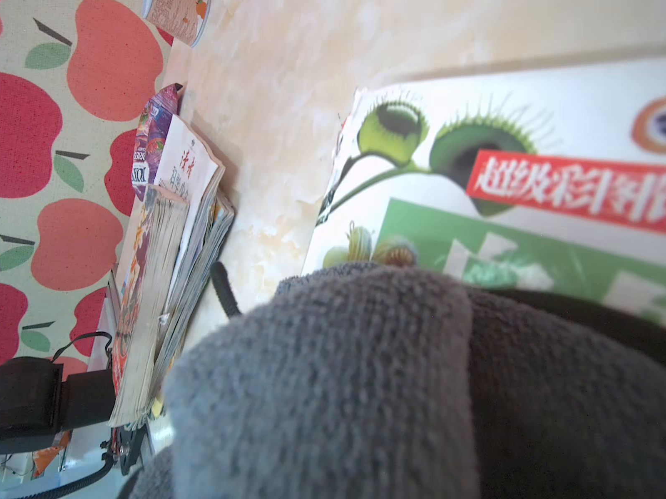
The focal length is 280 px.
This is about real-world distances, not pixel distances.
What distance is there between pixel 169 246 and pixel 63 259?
19.29 inches

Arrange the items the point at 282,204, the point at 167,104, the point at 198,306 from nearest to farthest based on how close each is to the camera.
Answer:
the point at 282,204
the point at 198,306
the point at 167,104

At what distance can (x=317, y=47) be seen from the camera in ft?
0.624

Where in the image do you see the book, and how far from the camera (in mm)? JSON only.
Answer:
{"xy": [576, 195], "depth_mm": 67}

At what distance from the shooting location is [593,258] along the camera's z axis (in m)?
0.064

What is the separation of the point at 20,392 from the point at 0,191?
1.194ft

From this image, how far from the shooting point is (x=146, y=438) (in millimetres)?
330

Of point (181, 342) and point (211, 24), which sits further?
point (211, 24)

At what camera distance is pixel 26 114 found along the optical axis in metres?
0.448

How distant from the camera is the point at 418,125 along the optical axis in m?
0.098

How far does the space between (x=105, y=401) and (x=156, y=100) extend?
38.3cm

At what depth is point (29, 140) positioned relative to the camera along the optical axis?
0.461m

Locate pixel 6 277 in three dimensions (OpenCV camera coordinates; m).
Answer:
(-0.601, 0.047, 0.503)

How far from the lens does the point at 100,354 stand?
1.871 ft

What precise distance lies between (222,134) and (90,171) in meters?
0.427

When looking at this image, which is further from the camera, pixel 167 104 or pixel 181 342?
pixel 167 104

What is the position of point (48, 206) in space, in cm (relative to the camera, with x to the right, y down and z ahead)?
(-52.7, -7.5, 50.5)

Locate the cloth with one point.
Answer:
(360, 368)

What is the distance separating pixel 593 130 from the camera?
0.216ft
